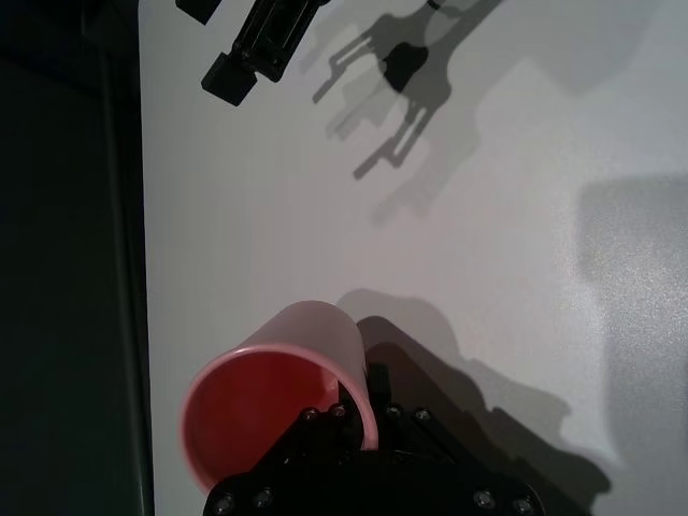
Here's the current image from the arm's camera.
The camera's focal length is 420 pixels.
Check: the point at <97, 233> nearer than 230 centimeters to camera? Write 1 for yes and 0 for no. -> 1
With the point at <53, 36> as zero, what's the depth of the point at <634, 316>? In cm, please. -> -98.0
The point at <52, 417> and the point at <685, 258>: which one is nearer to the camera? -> point at <685, 258>
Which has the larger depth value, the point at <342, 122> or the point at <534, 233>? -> point at <342, 122>
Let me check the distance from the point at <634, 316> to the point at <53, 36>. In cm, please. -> 148.2
